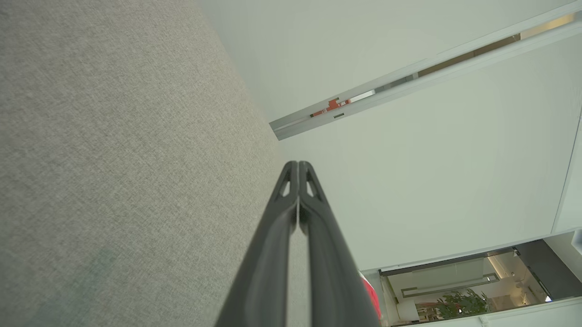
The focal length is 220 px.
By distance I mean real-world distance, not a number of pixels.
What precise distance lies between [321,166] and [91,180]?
2.536 ft

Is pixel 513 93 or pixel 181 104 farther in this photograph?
pixel 513 93

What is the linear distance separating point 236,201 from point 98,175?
14.1cm

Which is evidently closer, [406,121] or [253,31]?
[253,31]

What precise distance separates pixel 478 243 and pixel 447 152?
1.954 ft

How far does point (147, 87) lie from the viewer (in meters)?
0.20

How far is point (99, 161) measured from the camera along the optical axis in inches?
5.82

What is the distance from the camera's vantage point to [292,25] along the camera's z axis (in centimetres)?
63.1

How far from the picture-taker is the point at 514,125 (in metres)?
0.71

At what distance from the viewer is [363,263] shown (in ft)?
3.90

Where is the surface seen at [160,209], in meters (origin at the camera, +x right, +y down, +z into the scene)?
(-0.106, 0.044, 0.177)

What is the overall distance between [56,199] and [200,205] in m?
0.11

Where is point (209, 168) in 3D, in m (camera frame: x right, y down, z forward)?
(-0.089, 0.014, 0.241)

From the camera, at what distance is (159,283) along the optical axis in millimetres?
160

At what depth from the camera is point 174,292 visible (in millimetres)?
168

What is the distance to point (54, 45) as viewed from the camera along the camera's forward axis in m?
0.14

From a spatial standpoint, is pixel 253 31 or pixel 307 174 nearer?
pixel 307 174
